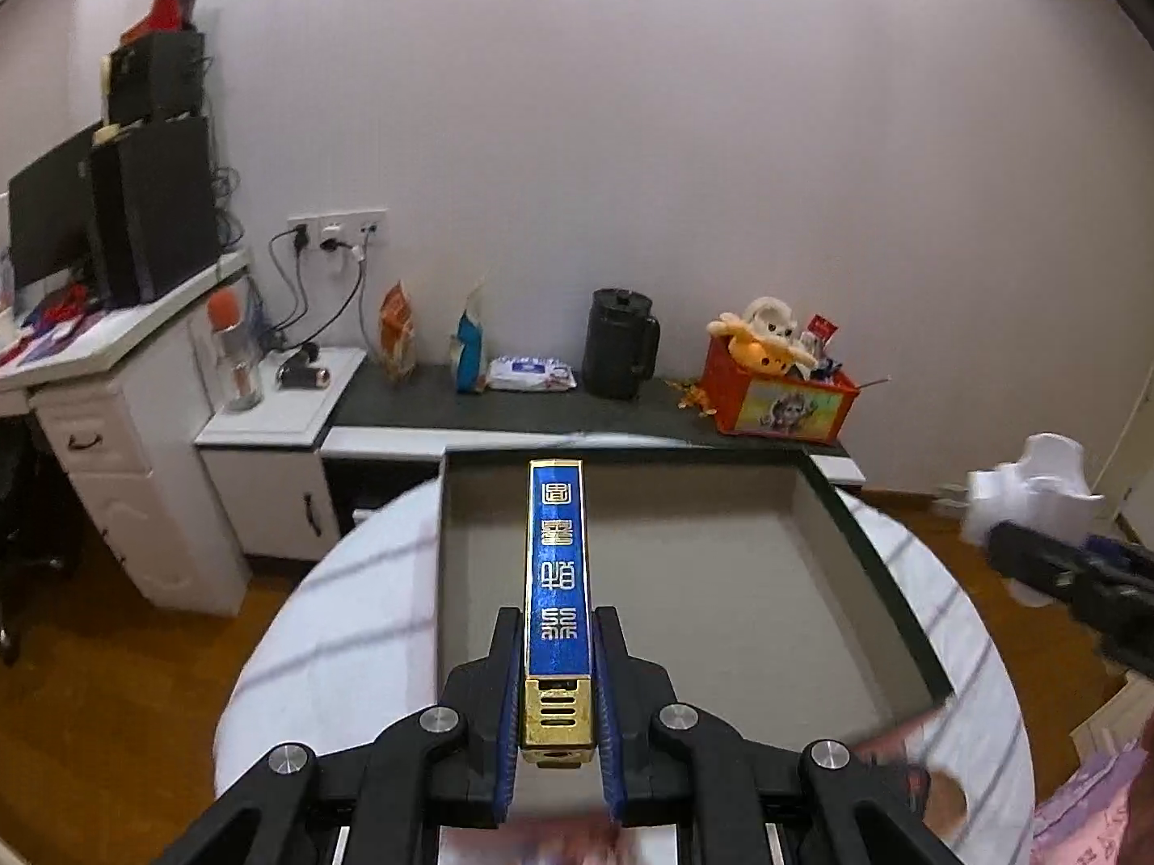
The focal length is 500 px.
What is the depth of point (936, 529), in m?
1.467
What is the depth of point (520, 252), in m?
1.003
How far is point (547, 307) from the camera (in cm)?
108.9
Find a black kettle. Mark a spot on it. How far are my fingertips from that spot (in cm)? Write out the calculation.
Where the fingertips would meet: at (550, 624), depth ≈ 13.1 cm
Black kettle: at (624, 333), depth ≈ 97.9 cm
Forward = object depth - fingertip depth = 97.9 - 13.1 = 84.8 cm
Right of the fingertips ≈ 15.0 cm
Down from the fingertips ≈ -36.4 cm
Distance = √(forward² + right² + down²) = √(84.8² + 15.0² + (-36.4)²) = 93.5 cm
